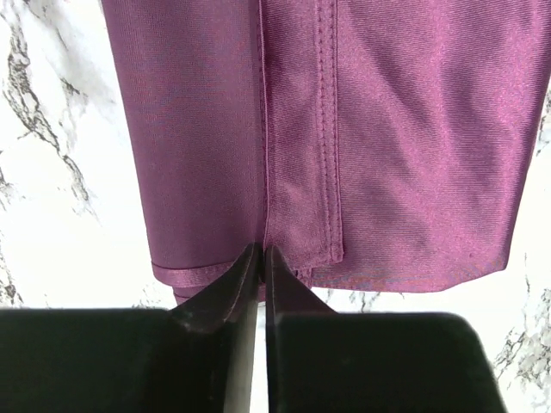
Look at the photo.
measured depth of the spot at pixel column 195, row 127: 12.6 centimetres.
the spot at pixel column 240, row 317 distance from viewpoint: 8.3 centimetres.
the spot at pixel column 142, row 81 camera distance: 11.8 centimetres.
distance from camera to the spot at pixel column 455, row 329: 3.2 centimetres.
